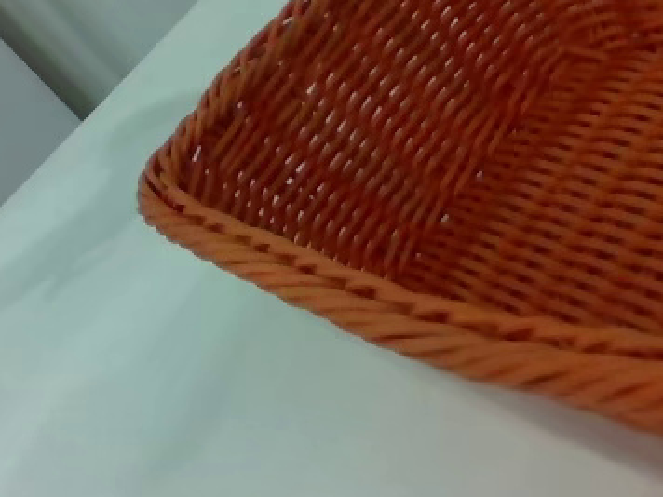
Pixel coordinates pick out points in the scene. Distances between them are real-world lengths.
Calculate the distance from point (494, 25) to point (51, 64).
Approx. 1.465 m.

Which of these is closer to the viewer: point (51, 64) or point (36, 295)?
Point (36, 295).

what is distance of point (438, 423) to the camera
Approx. 0.340 m.

